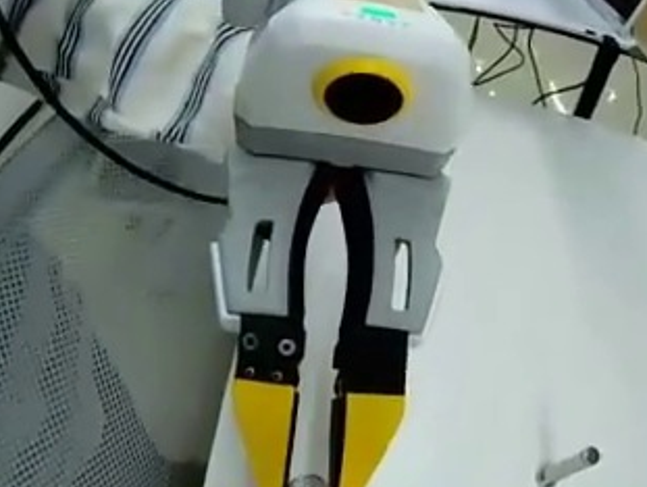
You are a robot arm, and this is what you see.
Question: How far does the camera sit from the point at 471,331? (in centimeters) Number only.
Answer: 31.3

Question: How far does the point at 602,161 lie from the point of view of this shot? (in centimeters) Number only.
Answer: 48.0

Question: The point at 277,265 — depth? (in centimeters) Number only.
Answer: 15.1

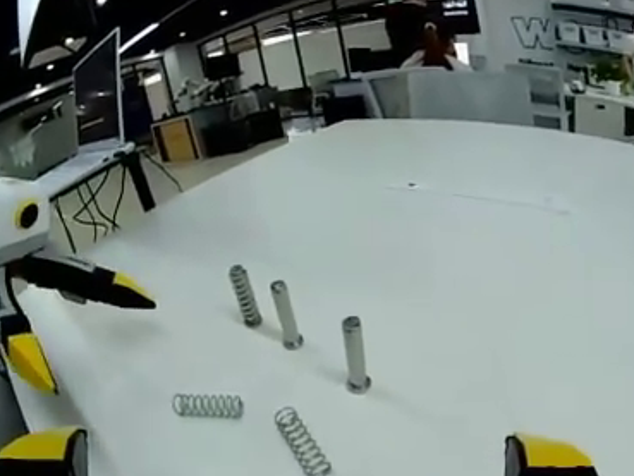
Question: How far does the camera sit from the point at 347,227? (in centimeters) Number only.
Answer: 47.0

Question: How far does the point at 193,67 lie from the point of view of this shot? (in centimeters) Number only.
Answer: 589.8

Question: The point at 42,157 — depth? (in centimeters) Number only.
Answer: 449.0

